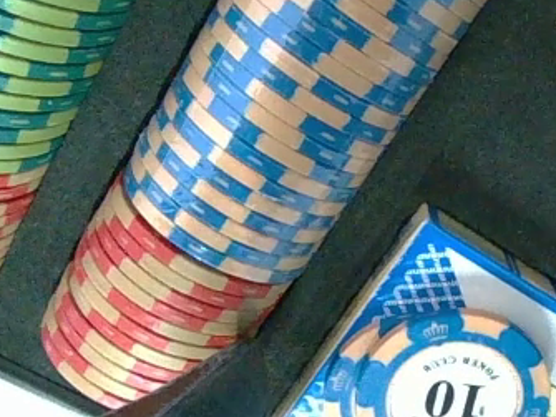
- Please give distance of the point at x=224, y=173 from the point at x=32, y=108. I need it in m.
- 0.036 m.
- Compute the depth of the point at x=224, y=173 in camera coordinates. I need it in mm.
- 127 mm.
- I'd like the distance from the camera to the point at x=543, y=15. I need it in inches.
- 5.0 in.
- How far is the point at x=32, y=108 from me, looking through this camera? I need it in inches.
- 5.4 in.
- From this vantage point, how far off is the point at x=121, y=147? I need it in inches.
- 5.8 in.
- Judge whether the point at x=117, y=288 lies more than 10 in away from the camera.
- Nope.
